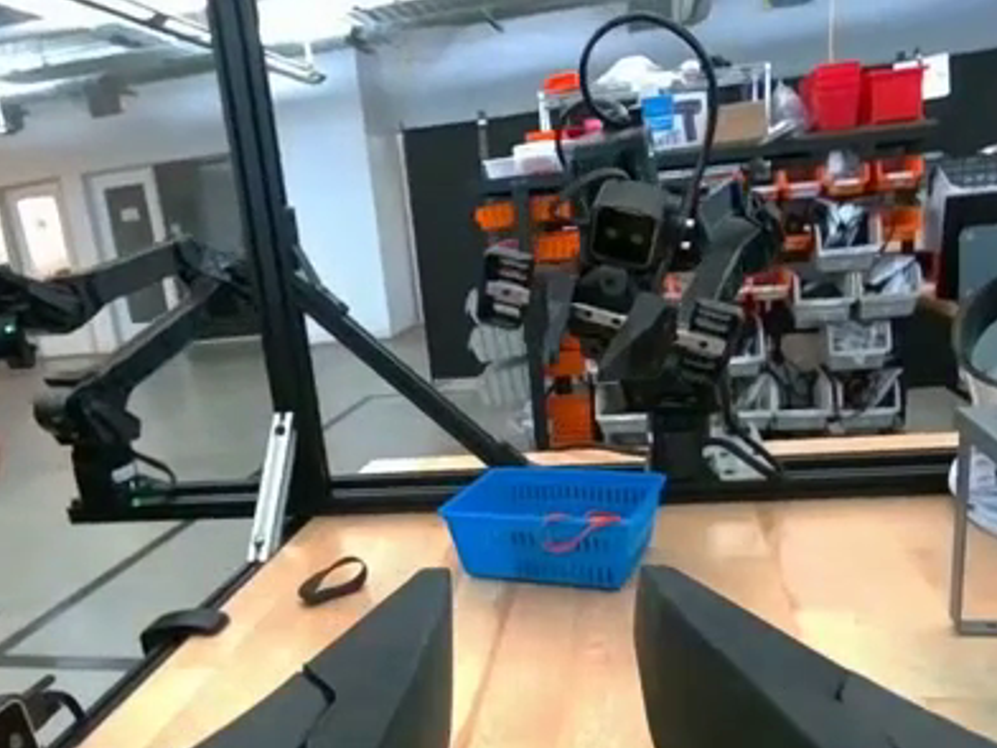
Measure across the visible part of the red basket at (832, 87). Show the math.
Physical size ≈ 15.6 cm
Edges: (830, 64), (830, 128)
Size in the image = 128 − 64 = 64 px
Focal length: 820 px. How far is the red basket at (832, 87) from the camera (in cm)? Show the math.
Distance = focal length × physical size ÷ size in the image = 820 × 15.6 ÷ 64 = 199.9 cm
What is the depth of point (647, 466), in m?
0.780
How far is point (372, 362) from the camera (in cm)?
76.5
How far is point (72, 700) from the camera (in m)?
0.497
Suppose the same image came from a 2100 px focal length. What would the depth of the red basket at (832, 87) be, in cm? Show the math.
Distance = focal length × physical size ÷ size in the image = 2100 × 15.6 ÷ 64 = 511.9 cm
